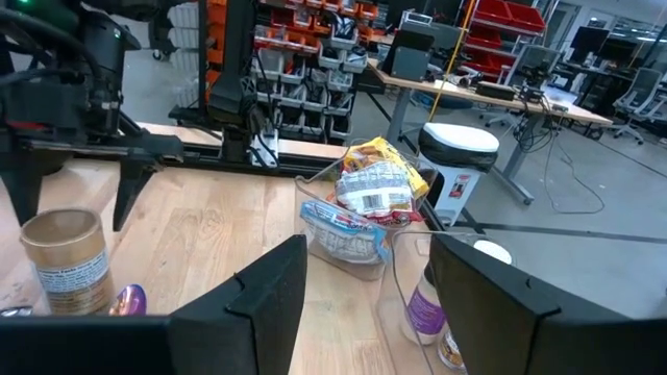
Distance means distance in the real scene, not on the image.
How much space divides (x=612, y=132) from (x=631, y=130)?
0.247 metres

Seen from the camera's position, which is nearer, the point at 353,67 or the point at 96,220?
the point at 96,220

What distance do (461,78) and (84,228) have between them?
255.5cm

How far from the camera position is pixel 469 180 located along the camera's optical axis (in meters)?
2.027

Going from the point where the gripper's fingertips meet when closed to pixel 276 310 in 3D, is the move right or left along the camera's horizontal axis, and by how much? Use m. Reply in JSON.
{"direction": "left", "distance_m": 0.023}

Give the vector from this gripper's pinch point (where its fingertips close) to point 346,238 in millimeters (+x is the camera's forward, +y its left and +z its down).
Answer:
(346, -5, 48)

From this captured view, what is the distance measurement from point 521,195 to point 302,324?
2.904 meters

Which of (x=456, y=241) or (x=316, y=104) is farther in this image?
(x=316, y=104)

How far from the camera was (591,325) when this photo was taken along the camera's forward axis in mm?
48

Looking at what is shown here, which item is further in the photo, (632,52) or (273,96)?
(632,52)

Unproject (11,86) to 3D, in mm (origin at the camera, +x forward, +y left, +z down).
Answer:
(258, 249, -79)

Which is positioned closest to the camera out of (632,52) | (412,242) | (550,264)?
(412,242)

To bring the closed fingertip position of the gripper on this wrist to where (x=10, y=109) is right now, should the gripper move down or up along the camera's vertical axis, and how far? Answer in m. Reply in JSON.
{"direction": "up", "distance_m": 0.081}

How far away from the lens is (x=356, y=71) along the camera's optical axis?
2149mm

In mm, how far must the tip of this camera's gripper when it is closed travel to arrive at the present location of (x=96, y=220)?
326

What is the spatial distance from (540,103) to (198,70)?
2.511 metres

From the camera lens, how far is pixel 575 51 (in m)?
4.611

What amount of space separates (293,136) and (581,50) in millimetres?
4584

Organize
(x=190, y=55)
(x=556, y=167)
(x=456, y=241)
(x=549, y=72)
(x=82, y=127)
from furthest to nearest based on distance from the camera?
(x=556, y=167) > (x=549, y=72) > (x=190, y=55) > (x=82, y=127) > (x=456, y=241)

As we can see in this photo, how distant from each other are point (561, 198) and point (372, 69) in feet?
6.955

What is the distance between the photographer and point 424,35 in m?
2.061

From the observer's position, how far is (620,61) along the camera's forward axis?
15.548ft

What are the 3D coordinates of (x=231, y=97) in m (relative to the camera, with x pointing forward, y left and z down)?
(0.574, 0.176, -0.156)

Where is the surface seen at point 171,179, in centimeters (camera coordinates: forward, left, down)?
(60.2, 29.3, -1.7)

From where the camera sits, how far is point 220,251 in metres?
0.476

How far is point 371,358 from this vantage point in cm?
38.0

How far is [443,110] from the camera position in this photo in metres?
3.959
